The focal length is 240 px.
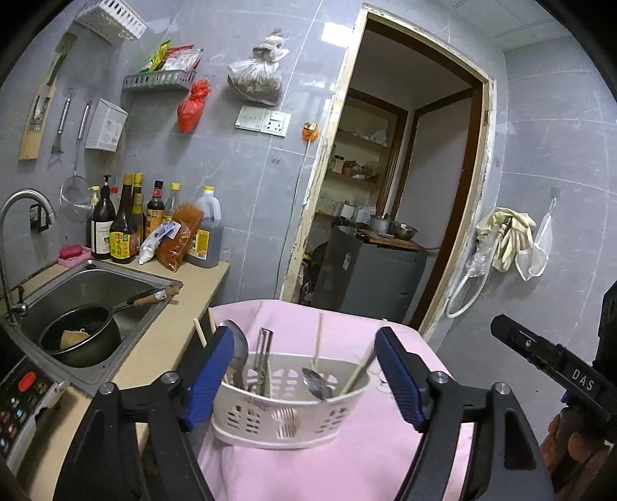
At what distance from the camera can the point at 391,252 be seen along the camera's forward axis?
50.05 inches

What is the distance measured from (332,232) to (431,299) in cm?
87.1

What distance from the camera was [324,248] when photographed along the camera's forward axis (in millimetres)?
1805

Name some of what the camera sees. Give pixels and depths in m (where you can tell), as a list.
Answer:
- doorway (386, 216)
- spoon (316, 382): 0.240 m
- peeler (264, 355): 0.271 m
- pink cloth (359, 459): 0.254 m
- steel ladle (237, 353)
- white plastic utensil basket (287, 412): 0.218 m

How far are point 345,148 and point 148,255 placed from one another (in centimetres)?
190.8

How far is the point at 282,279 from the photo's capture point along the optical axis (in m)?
0.864

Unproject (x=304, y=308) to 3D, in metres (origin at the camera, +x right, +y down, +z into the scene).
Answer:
(0.001, 0.096, 0.571)

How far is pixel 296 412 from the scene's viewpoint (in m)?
0.219

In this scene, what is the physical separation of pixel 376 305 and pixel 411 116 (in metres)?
1.748

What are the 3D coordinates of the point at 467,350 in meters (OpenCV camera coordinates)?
(0.747, 0.371, 0.858)

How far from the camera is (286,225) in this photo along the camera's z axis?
0.800 metres

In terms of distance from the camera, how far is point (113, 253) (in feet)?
1.782

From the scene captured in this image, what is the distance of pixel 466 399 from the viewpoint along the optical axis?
62mm

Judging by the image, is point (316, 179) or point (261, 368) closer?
point (261, 368)

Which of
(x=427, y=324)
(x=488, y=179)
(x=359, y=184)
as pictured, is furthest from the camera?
(x=359, y=184)

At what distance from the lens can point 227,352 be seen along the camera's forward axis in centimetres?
10.6

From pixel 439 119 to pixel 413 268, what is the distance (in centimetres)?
116.0

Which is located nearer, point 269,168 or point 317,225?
point 269,168
